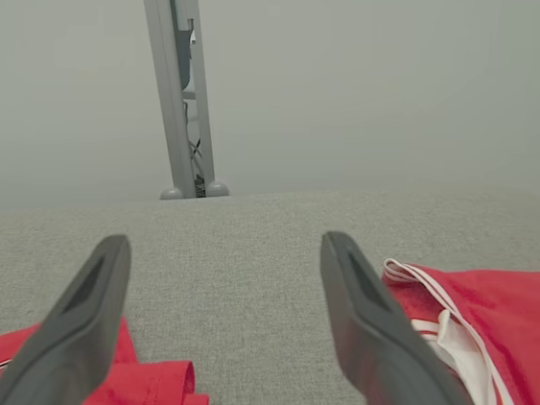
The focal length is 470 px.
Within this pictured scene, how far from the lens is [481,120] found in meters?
0.806

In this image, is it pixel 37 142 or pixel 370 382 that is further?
pixel 37 142

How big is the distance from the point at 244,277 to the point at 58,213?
23.8 cm

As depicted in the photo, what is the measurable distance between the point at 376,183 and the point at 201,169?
0.997ft

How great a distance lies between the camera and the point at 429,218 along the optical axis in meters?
0.450

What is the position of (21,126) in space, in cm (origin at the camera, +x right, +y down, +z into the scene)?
(-40.5, -12.4, 72.6)

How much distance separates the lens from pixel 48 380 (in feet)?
0.217

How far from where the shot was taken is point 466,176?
85.5cm

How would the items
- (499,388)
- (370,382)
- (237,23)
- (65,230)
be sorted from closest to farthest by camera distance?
(370,382)
(499,388)
(65,230)
(237,23)

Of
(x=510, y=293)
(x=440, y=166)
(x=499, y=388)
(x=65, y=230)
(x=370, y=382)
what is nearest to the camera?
(x=370, y=382)

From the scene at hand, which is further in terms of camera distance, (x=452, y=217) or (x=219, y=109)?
(x=219, y=109)

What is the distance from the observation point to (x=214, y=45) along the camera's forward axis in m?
0.710

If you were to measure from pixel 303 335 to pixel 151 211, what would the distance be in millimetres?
233

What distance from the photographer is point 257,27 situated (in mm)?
704

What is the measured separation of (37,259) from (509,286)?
35.7cm

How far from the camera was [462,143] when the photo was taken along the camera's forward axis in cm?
82.3

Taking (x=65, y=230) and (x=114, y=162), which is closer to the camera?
(x=65, y=230)

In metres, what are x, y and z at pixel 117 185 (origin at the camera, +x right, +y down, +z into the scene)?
(-0.268, -0.030, 0.795)

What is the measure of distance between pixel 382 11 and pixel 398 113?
0.163 m

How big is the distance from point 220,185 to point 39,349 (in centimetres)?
75.9

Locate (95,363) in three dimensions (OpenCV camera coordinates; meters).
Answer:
(-0.031, 0.028, 0.079)

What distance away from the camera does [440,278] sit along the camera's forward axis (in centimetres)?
31.3

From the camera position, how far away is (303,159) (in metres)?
0.815
